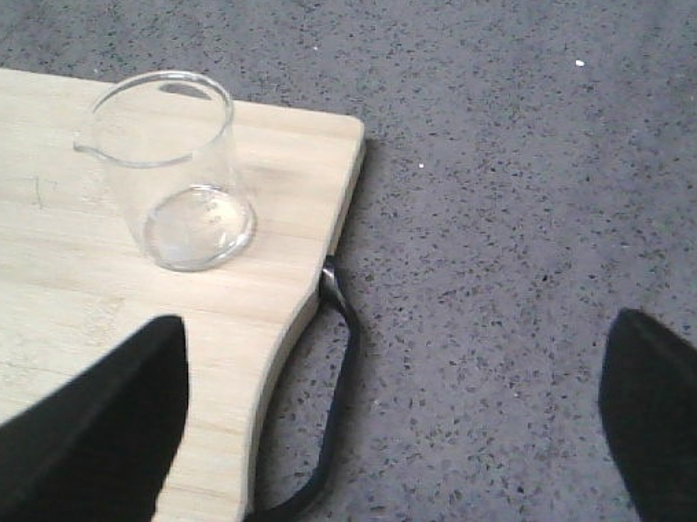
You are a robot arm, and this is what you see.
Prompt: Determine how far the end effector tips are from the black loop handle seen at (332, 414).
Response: 12.0 cm away.

